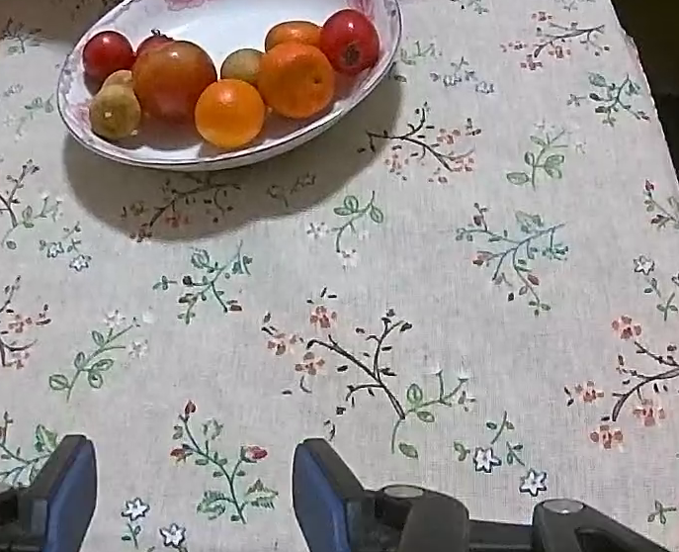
Camera distance of the point at (57, 148)? Measure in inches.

14.8 inches

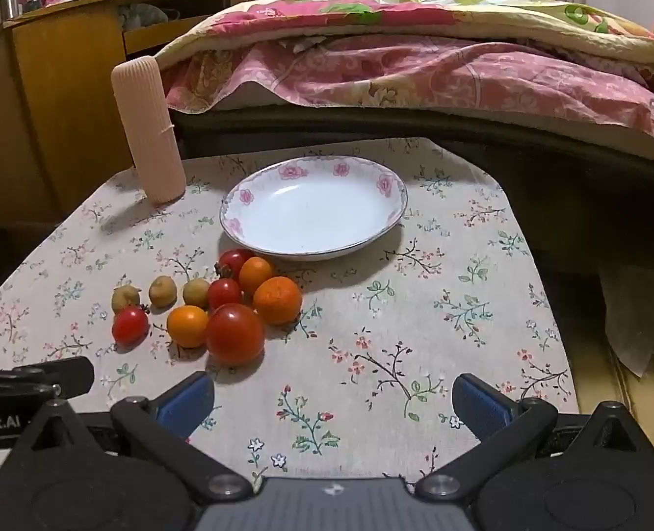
Camera distance of the point at (268, 363)? Measure in inches.

9.9 inches

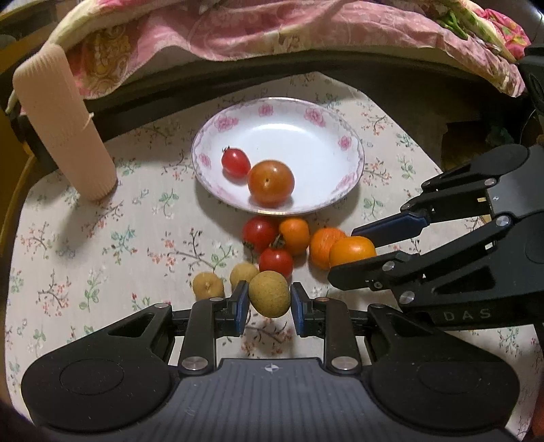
Camera distance of the point at (246, 118)? Measure in inches.

11.8 inches

